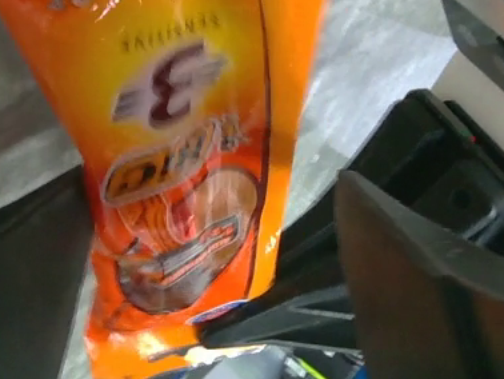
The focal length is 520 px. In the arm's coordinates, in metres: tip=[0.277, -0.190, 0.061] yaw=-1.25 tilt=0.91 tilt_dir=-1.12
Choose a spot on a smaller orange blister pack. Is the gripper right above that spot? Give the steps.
Smaller orange blister pack: at (163, 24)
Going straight down, the gripper lands at: (216, 180)
Gap right in the image ≈ -0.006 m
Gap up in the image ≈ 0.052 m
Image right, in the arm's axes = (cos(yaw), sin(yaw)) = (cos(-1.25), sin(-1.25)) = (0.315, -0.949)
Image up, in the arm's axes = (-sin(yaw), cos(yaw)) = (0.949, 0.315)
Move = gap right × image right + gap up × image up = -0.006 × (0.315, -0.949) + 0.052 × (0.949, 0.315) = (0.047, 0.022) m
New position = tip + move = (0.277, -0.190) + (0.047, 0.022) = (0.324, -0.168) m
Distance to move = √(0.047² + 0.022²) = 0.052 m
Lined up (within 0.02 m)? 0.052 ≥ 0.02, so no
